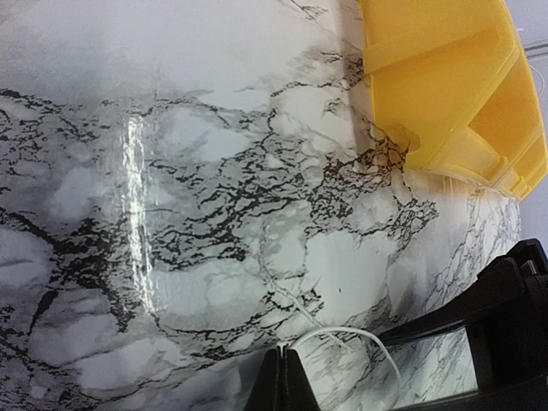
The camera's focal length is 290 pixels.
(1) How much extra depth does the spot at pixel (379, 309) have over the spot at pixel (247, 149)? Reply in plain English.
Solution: Approximately 42 mm.
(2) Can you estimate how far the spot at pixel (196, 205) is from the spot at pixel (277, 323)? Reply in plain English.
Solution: Roughly 50 mm.
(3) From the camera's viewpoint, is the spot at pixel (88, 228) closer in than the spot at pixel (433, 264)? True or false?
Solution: True.
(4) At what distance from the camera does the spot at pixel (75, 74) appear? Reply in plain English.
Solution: Maybe 60 mm.
